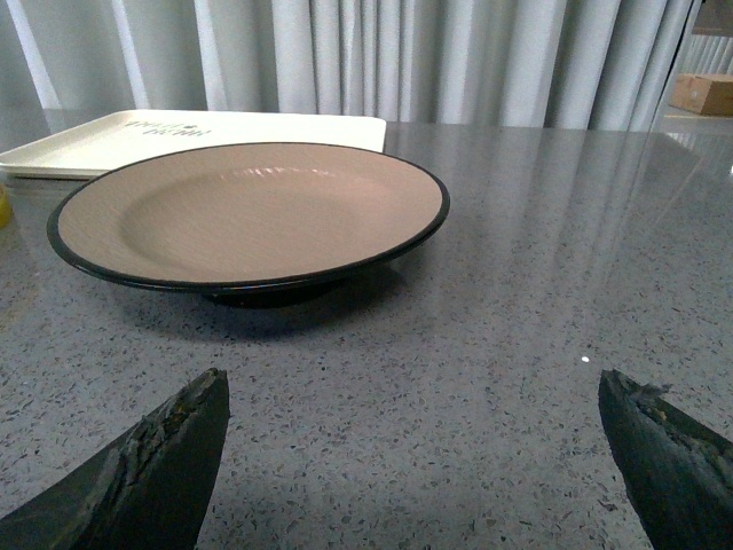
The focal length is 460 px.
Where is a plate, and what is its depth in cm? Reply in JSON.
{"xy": [246, 211], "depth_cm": 32.4}
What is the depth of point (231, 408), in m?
0.191
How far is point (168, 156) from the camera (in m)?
0.330
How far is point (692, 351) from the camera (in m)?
0.229
